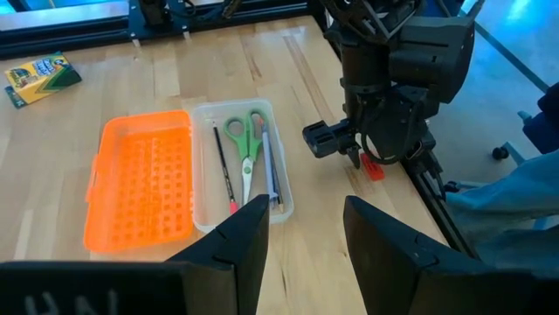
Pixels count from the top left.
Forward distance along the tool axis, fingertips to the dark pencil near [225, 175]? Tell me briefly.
Around 29.9 cm to go.
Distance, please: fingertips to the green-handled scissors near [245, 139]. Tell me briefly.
Looks like 35.6 cm.
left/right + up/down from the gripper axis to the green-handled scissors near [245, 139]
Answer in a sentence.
It's 7.0 cm left and 6.9 cm down in the gripper's frame.
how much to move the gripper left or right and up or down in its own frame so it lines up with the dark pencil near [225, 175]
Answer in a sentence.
The in-plane displacement from the gripper axis to the dark pencil near [225, 175] amounts to 9.7 cm left and 11.2 cm down.
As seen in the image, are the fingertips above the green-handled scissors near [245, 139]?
No.
